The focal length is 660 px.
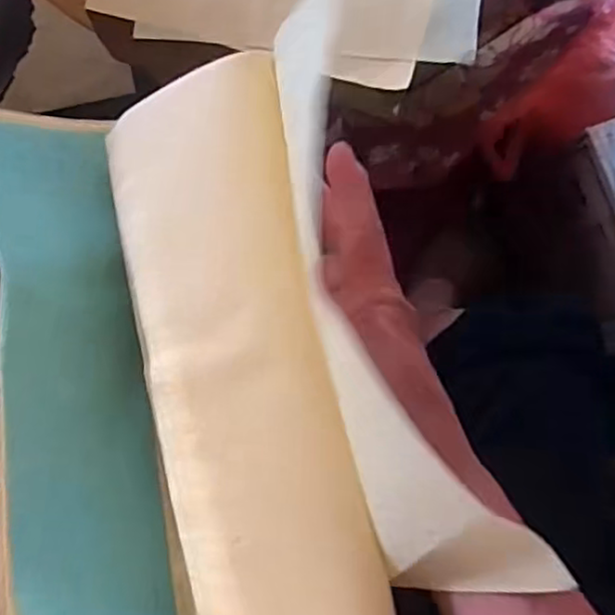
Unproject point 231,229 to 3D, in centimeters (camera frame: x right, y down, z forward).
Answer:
(-4.0, -3.8, 31.3)

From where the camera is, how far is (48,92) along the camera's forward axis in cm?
95.3

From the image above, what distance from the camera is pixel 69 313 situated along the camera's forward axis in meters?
0.323

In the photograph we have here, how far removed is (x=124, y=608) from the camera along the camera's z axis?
31.2cm

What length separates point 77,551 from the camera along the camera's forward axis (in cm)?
29.7

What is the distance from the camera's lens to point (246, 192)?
0.315 m

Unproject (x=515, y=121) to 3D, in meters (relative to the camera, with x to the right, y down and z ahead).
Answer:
(0.208, -0.206, 0.791)

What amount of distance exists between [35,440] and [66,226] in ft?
0.379

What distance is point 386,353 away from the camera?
282 mm

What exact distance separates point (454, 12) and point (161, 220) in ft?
1.227

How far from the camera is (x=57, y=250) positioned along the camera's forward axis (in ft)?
1.059

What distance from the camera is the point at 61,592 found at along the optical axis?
0.283 metres

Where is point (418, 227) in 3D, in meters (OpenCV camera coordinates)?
(0.121, -0.102, 0.872)

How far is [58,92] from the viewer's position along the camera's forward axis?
960mm
